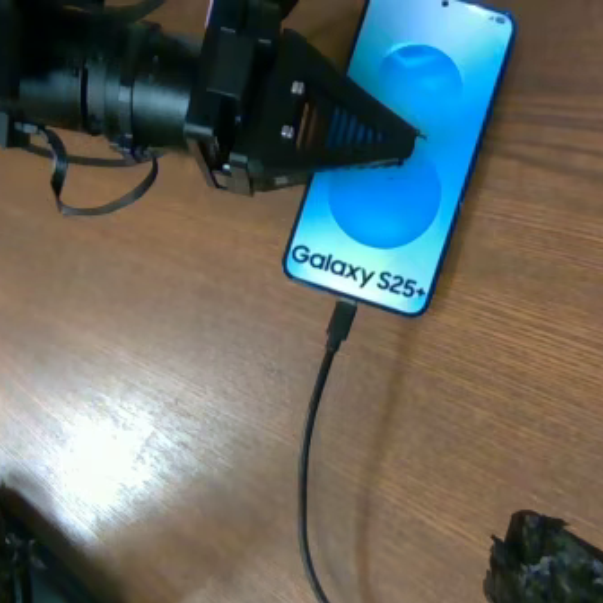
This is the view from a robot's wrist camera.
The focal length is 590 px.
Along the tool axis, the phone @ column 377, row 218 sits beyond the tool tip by 22.5 centimetres.
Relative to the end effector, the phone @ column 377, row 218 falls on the right.
